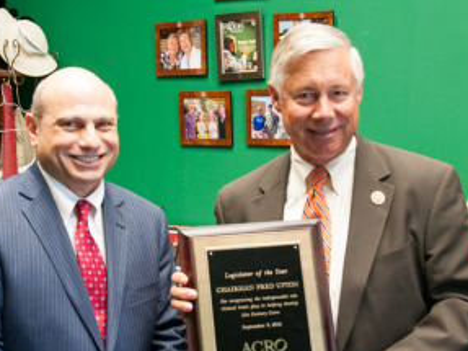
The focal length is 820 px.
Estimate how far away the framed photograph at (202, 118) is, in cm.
426.6
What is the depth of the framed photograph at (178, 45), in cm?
432.0
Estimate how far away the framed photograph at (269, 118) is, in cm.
403.1
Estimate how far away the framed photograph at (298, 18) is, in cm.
385.7
